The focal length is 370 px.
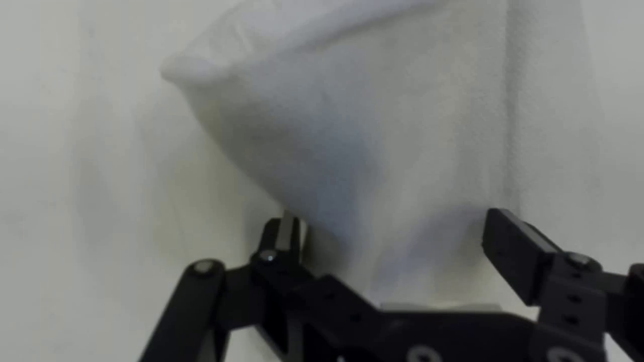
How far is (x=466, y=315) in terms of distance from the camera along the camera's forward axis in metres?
0.10

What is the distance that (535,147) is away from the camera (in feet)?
0.57

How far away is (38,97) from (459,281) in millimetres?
227

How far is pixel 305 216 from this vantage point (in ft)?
0.56

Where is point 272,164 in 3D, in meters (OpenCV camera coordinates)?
(-0.023, -0.008, 0.166)

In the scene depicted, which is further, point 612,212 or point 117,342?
point 117,342

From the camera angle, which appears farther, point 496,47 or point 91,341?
point 91,341

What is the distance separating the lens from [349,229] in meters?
0.17

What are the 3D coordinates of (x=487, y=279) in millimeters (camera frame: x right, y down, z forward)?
(84, 50, 190)

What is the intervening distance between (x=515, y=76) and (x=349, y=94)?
7.6cm

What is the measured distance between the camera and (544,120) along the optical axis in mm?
172

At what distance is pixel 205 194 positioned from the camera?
19.3 cm

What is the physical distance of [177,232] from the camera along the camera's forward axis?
0.20 m

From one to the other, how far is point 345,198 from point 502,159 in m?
0.08

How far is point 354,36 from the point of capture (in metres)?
0.16

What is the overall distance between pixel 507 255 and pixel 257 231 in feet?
0.40

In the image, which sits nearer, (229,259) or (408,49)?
(408,49)

